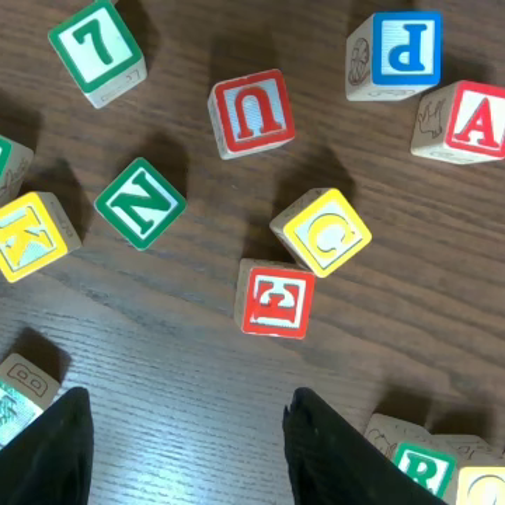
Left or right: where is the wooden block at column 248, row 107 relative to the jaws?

right

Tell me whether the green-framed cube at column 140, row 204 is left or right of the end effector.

left

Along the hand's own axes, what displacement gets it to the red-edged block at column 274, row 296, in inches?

1.5 inches to the right, 1.3 inches down and 4.0 inches forward

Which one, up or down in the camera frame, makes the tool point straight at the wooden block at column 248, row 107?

up

